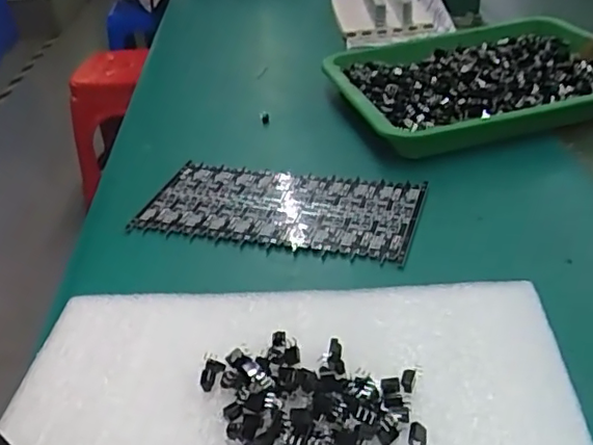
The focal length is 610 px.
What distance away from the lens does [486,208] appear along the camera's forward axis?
34.2 cm

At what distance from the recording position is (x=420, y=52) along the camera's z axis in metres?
0.51

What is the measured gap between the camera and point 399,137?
385 millimetres

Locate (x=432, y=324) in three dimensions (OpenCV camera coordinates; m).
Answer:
(0.058, 0.043, 0.258)

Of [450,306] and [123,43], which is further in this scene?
[123,43]

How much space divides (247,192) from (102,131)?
1344 millimetres

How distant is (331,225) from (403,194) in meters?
0.05

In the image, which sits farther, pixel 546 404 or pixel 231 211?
pixel 231 211

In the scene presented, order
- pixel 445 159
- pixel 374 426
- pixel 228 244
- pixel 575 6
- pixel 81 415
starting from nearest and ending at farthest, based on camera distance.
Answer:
pixel 374 426 < pixel 81 415 < pixel 228 244 < pixel 445 159 < pixel 575 6

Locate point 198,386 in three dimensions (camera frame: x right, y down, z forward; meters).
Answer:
(-0.039, 0.065, 0.240)

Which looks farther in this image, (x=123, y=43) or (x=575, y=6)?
(x=123, y=43)

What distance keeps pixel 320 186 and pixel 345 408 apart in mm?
182

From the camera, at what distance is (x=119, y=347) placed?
266 millimetres

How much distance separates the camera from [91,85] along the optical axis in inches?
61.47

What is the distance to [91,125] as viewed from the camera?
162.5 cm

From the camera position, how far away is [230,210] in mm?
363

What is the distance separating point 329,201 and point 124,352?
0.15m

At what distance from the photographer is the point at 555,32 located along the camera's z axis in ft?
1.73

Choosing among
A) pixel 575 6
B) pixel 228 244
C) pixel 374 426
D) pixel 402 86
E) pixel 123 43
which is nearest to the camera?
pixel 374 426

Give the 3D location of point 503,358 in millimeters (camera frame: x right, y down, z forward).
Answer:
(81, 53, 237)

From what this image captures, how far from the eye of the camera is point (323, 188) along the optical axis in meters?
0.37

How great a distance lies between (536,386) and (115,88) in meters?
1.47

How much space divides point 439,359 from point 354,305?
4.7 cm
